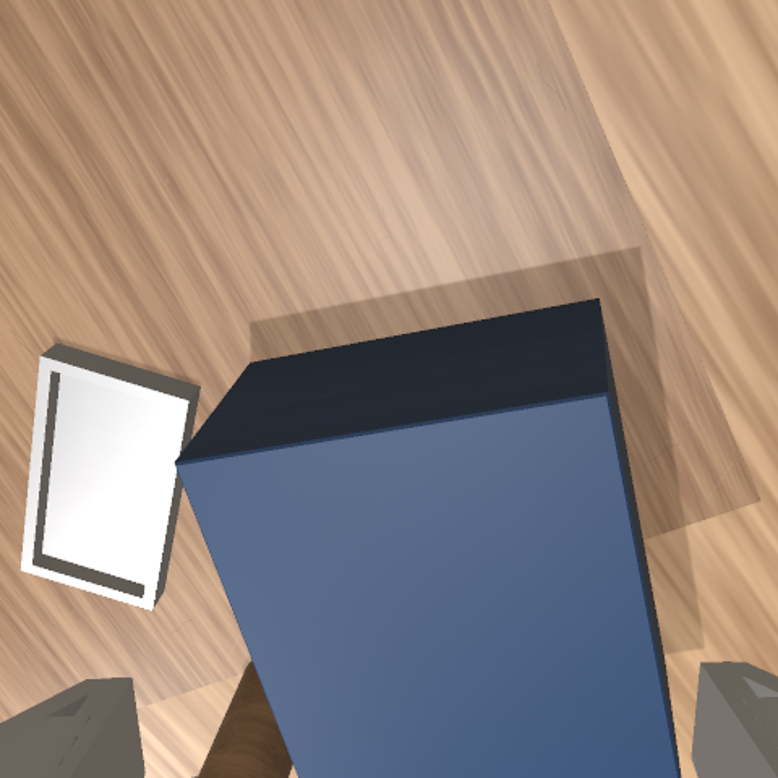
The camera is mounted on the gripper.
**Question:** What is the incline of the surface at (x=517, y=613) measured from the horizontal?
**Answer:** 0 deg

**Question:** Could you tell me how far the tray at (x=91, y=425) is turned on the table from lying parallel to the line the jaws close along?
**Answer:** 74 deg

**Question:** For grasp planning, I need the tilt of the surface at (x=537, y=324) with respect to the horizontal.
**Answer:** 90 deg

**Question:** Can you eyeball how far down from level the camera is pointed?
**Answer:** 63 deg

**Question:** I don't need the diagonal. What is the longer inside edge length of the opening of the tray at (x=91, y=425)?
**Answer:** 0.09 meters

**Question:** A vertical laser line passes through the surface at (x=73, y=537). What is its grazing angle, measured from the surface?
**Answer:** 90 deg

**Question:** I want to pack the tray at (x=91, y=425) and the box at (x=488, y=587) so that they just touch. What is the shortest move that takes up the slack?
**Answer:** 0.02 meters

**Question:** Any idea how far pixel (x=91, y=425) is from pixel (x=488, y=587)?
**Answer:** 0.17 meters

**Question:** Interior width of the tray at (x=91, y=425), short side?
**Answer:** 0.05 meters

